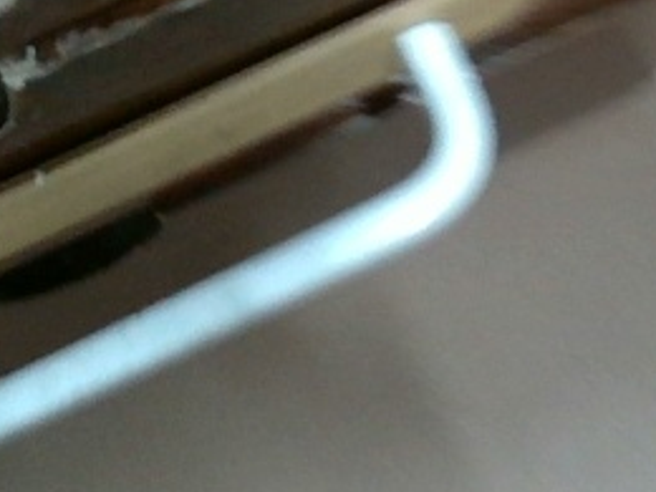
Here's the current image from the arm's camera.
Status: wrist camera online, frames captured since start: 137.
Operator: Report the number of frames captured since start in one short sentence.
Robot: The camera has captured 137 frames since start.
Operator: Given 10 cm, is the handle near (230, 309) nearer the camera than that? Answer in JSON.
Robot: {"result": false}
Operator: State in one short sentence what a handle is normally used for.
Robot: A handle is used for gripping something so it can be pulled, opened or carried.
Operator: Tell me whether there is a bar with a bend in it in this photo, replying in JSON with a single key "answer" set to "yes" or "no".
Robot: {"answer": "yes"}
Operator: Depth order question: does the point near (107, 157) come after the spot at (296, 379) going away from the camera? Answer in JSON.
Robot: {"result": false}
Operator: Depth order question: does the spot at (263, 92) come after the spot at (23, 99) going away from the camera? Answer in JSON.
Robot: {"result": true}
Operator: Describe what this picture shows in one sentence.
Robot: A blurry close-up shows a thick white bar with a curved end in front of a brownish surface, with a tan strip and darker brown areas near the top.
